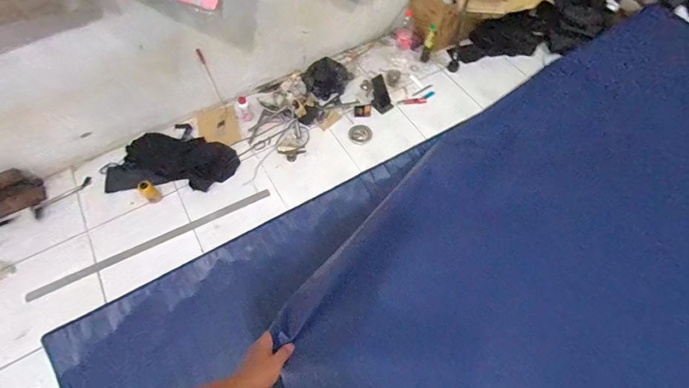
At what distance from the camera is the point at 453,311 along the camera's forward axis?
915 mm

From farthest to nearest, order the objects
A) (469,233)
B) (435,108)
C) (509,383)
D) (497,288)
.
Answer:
(435,108) > (469,233) > (497,288) > (509,383)

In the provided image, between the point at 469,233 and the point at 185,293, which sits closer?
the point at 469,233

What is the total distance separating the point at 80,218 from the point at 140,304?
0.50 m

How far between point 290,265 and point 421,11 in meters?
1.64

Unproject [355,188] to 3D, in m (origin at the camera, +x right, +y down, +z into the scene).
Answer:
(0.047, -0.025, 1.508)

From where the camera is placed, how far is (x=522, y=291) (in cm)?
98.8

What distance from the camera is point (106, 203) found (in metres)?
1.47

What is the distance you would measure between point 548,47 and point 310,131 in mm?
1535

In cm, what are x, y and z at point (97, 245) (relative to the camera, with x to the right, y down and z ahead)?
(-102.0, 21.3, 140.5)

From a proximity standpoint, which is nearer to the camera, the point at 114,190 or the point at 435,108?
the point at 114,190

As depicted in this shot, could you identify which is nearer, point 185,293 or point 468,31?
point 185,293

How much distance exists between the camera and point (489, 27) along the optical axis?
1.98 metres

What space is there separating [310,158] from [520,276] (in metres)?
1.04

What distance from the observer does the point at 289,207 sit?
1.57 metres

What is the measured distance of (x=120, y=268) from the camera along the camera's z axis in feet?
4.49

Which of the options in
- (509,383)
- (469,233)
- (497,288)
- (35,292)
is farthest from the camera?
(35,292)

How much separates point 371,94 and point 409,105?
0.22 metres

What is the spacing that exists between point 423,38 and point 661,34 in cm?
134.7

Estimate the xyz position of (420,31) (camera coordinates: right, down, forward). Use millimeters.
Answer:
(464, -989, 2072)

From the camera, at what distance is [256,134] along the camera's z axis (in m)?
1.73

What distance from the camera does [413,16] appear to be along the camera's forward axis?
2023 millimetres

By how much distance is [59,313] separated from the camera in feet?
4.21
